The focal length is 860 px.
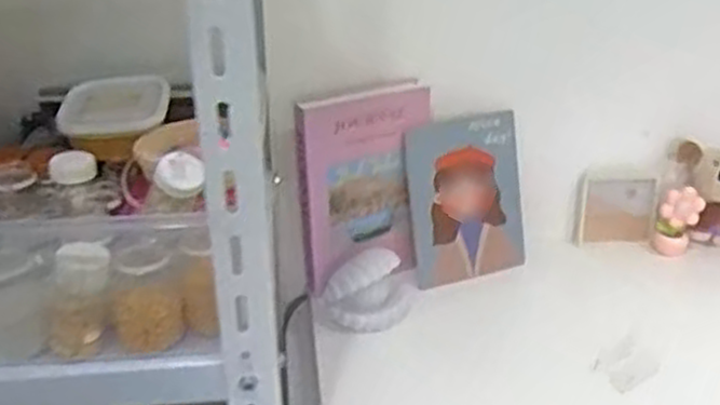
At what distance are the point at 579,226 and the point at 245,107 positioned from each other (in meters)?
0.624

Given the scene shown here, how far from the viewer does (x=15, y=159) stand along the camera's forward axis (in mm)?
772

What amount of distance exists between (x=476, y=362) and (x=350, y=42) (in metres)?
0.399

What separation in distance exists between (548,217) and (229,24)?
0.680 metres

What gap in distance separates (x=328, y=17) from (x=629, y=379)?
0.516m

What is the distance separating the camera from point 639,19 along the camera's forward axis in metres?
1.088

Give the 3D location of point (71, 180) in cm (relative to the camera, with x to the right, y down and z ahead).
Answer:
(-26.0, -2.0, 78.0)

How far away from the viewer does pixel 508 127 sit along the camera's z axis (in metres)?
1.033

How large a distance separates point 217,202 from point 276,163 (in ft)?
1.334

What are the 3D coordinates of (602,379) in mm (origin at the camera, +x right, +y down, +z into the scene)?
(247, 180, 872)

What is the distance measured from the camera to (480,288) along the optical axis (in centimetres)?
102.0

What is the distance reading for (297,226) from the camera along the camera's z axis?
1.046m

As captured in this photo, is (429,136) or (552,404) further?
(429,136)

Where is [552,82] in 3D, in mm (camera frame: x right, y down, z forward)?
(251, -157, 1107)

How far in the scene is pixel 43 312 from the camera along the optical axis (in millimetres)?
653

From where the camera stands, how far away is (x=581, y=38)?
3.604 feet

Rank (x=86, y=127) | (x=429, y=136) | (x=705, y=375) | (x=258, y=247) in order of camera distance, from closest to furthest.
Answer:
(x=258, y=247)
(x=86, y=127)
(x=705, y=375)
(x=429, y=136)

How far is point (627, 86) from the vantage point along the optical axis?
110.5 cm

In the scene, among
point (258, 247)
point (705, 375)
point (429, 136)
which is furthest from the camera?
point (429, 136)

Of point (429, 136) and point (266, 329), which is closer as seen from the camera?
point (266, 329)

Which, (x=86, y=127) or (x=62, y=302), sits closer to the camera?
(x=62, y=302)

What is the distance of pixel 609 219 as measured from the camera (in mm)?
1086

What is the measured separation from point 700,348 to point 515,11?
0.462 meters
